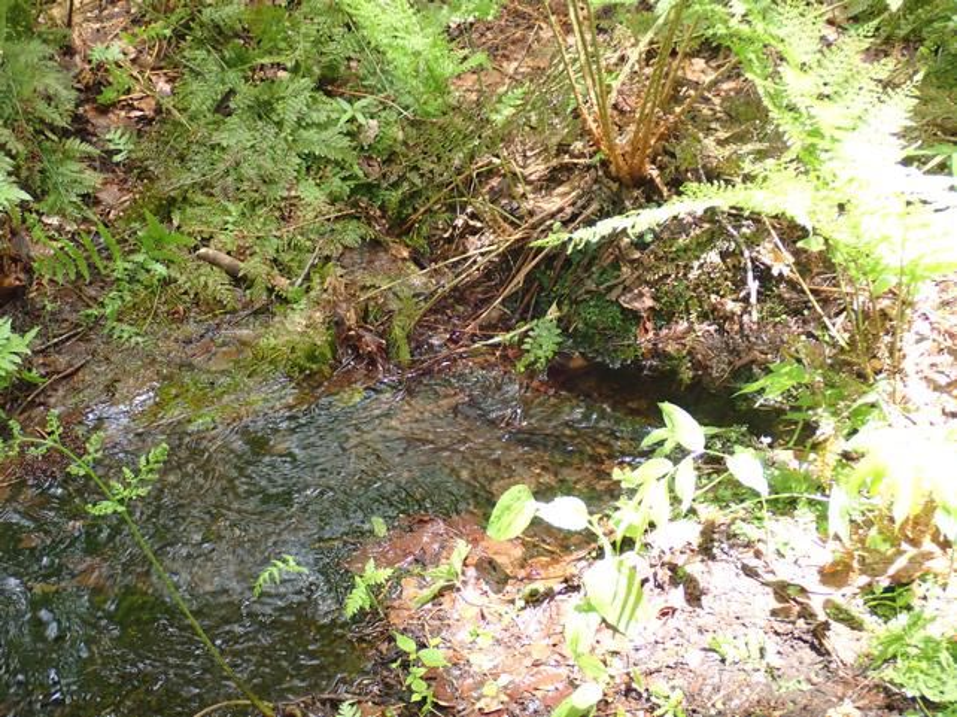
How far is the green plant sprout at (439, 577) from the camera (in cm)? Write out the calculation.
Edges: (471, 547), (414, 604)
Real size ≈ 26.9 cm
Apparent size = √((471 − 414)² + (604 − 547)²) = 81 px
Focal length ≈ 700 px
Depth = focal length × real size / apparent size = 700 × 26.9 / 81 = 232.5 cm
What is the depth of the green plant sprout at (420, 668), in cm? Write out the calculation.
Edges: (411, 637), (420, 714)
Real size ≈ 23.0 cm
Apparent size = √((420 − 411)² + (714 − 637)²) = 78 px
Depth = focal length × real size / apparent size = 700 × 23.0 / 78 = 206.4 cm
